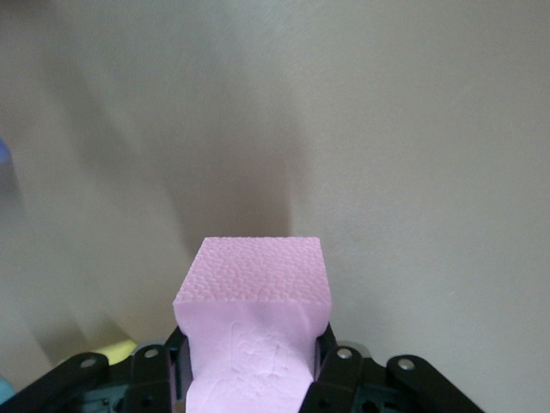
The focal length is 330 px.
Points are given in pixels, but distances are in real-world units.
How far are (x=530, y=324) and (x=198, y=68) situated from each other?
299 mm

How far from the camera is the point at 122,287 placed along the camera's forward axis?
23.9cm

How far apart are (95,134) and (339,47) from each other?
0.532 feet

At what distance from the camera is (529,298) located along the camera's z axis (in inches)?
9.60

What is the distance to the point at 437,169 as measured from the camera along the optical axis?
219 millimetres

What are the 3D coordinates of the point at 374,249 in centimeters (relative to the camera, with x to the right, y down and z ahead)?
(6.8, 2.8, 23.3)

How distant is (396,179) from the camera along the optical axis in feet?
0.724

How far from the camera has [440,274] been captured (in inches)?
9.38

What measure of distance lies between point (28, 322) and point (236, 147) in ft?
0.670

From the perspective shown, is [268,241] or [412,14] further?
[412,14]

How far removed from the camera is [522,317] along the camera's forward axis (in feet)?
0.812

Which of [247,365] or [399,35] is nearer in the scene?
[247,365]

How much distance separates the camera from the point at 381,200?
22.4cm

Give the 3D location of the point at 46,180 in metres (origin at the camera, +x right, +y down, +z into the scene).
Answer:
(-0.154, -0.020, 0.220)

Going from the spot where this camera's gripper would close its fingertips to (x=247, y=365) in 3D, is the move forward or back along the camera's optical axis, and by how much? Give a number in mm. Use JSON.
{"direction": "back", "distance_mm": 30}

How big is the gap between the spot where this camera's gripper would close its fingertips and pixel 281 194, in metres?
0.094

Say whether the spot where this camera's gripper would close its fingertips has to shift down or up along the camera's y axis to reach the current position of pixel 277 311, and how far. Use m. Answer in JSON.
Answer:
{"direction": "up", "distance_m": 0.025}

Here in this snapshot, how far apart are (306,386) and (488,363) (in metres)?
0.198

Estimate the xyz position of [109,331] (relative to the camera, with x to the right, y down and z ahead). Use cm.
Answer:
(-12.6, 9.1, 24.8)

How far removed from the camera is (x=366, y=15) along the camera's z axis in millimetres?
196

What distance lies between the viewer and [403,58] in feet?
0.664

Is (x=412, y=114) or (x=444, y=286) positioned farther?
(x=444, y=286)

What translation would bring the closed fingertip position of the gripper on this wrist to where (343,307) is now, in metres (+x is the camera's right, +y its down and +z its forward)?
(0.058, 0.009, 0.080)

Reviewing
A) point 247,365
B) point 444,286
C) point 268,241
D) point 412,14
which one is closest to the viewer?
point 247,365

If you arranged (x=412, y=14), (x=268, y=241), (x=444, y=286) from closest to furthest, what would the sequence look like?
(x=268, y=241) < (x=412, y=14) < (x=444, y=286)

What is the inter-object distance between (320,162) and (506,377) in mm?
228

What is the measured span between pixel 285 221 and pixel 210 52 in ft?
0.381
